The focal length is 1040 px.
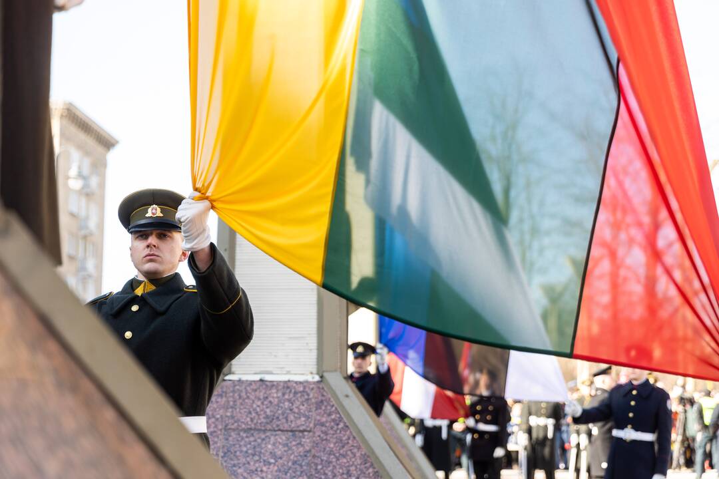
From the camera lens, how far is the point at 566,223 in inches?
148

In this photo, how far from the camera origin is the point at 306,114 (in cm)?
353

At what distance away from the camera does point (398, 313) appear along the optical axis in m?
3.49

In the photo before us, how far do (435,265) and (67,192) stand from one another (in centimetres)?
5723

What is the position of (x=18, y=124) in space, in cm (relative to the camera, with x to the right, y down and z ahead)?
(-53, -18, 160)

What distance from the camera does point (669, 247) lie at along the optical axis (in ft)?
12.6

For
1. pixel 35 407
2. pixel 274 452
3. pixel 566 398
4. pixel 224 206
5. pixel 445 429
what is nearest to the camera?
pixel 35 407

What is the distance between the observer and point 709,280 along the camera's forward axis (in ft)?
12.6

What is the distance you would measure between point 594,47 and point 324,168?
1.16 meters

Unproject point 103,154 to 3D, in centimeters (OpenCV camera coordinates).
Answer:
(-1540, -515, 6266)

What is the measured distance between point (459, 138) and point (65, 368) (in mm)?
2785

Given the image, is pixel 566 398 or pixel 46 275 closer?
pixel 46 275

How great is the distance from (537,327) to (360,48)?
1.15m

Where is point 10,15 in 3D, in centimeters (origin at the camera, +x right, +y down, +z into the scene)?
(-55, -35, 164)

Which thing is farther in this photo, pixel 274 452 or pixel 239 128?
pixel 274 452

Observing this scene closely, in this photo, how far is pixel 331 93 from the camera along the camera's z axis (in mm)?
3578

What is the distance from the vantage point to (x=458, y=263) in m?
3.56

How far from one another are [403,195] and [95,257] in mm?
61941

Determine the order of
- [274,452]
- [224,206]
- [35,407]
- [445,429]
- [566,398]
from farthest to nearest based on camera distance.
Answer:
[445,429]
[566,398]
[274,452]
[224,206]
[35,407]

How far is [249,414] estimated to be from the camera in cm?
518

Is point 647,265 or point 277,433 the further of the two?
point 277,433

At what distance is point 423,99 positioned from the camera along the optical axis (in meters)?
3.65

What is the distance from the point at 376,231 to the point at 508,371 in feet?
15.8
